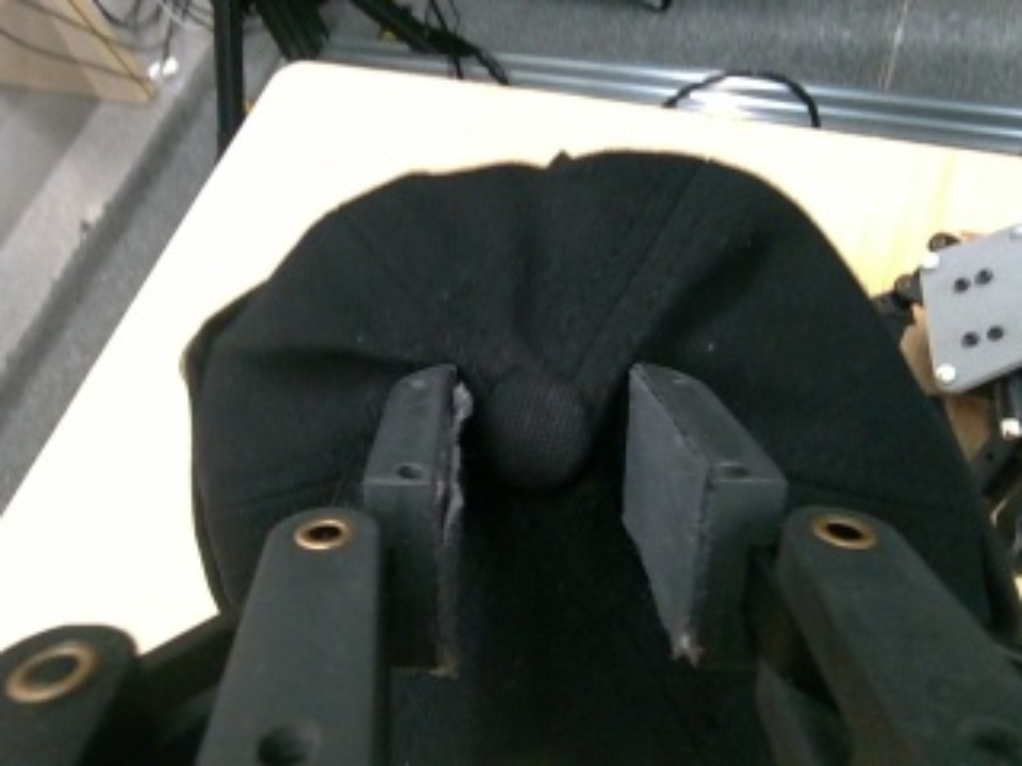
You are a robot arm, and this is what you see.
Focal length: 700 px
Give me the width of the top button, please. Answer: 1.7 centimeters
